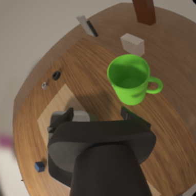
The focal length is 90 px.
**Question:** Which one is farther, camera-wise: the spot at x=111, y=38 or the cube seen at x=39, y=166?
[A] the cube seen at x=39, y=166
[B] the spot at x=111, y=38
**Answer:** B

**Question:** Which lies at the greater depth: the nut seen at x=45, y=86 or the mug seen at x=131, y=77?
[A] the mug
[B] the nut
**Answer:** B

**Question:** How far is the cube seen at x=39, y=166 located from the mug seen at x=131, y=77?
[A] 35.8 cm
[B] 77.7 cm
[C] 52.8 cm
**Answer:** C

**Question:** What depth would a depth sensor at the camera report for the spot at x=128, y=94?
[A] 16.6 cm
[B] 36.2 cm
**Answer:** A

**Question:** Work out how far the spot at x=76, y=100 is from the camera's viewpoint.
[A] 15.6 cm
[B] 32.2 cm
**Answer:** B

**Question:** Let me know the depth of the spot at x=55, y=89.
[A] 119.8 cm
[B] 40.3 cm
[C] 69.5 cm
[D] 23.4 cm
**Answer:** B

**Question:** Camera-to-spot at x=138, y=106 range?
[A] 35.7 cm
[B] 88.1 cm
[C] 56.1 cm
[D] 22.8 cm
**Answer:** D

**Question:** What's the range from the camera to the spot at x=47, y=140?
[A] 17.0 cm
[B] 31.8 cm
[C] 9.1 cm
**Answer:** B

